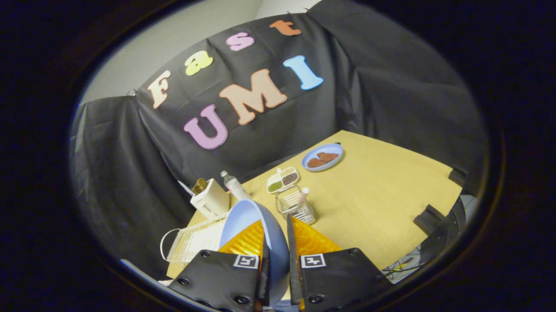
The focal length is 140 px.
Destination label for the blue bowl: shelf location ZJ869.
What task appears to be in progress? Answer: Handling tableware with a gripper
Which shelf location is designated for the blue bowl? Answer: The blue bowl is designated for shelf location ZJ869.
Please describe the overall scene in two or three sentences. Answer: A light wooden tabletop holds a blue bowl, a plate with brown items on it, small bottles and a white container. Behind it hangs a black cloth decorated with colourful letters that read "Fast UMI". Two gripper fingers with orange pads extend into the view from the bottom.
What's the z-distance of point column 208, row 165 from the camera? A rough figure will do. Answer: 40 inches
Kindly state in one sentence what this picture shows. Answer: The picture shows a fisheye view of a gripper over a table with tableware and small containers, in front of a black cloth backdrop.
